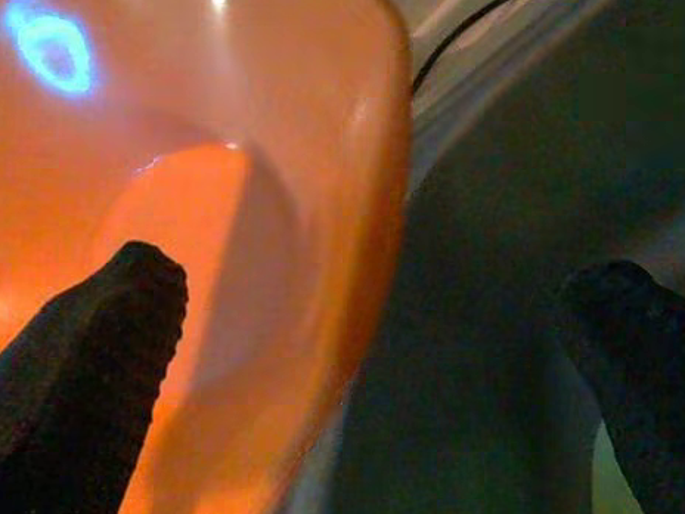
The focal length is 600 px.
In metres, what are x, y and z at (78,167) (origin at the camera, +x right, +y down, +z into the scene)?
(-0.098, -0.033, 0.218)

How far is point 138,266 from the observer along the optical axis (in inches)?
3.62

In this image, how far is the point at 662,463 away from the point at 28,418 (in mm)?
72

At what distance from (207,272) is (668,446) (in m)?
0.149

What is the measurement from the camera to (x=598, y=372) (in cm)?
8.6

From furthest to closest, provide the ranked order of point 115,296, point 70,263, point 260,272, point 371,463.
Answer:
point 371,463 → point 70,263 → point 260,272 → point 115,296

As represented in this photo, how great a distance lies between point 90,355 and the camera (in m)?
0.072

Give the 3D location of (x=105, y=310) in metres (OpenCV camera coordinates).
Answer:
(-0.031, 0.007, 0.078)

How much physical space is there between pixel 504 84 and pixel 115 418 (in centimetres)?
34.4

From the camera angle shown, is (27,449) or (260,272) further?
(260,272)

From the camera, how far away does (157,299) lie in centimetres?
9.1

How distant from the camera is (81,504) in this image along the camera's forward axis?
6.7cm

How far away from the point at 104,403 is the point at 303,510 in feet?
0.607

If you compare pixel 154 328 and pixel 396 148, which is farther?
pixel 396 148

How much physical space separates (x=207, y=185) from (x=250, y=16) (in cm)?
5.9

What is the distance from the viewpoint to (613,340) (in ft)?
0.279

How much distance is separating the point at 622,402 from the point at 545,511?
0.281 metres

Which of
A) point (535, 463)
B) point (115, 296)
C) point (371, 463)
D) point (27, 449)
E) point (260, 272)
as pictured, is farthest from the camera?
point (535, 463)

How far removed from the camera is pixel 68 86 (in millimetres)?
209

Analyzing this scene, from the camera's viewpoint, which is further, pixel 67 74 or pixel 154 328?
pixel 67 74

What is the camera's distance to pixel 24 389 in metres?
0.065

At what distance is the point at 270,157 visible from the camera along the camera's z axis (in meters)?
0.187

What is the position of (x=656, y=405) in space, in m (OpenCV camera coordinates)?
(0.039, 0.018, 0.073)
